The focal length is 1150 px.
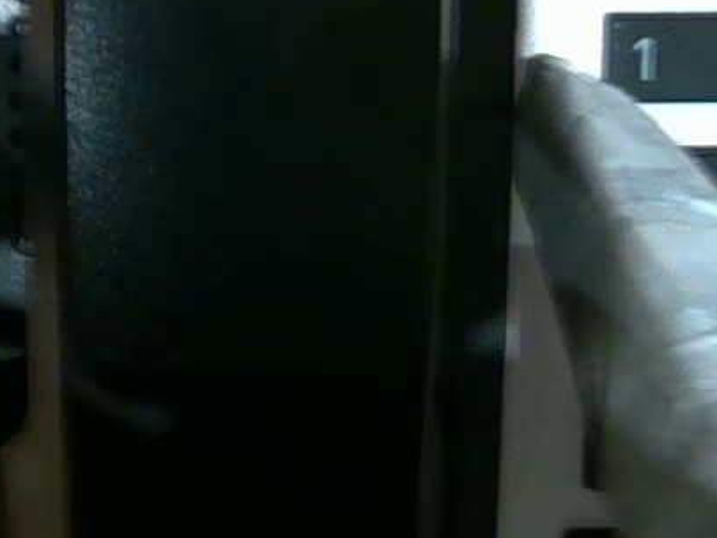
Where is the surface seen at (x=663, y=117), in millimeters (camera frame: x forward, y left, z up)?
(133, -32, 17)

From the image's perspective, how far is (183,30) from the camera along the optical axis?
0.082m

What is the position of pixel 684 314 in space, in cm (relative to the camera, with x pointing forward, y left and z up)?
(7.9, -2.0, -0.3)

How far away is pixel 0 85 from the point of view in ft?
0.315

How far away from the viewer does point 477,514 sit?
0.121 m

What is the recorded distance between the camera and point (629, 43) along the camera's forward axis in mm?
130

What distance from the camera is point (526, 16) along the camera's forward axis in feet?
0.417

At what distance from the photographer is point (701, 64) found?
0.132m

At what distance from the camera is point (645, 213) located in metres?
0.087

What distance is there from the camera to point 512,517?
12.6 centimetres

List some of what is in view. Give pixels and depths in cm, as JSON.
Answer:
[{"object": "handset", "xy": [246, 30], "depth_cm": 8.4}]
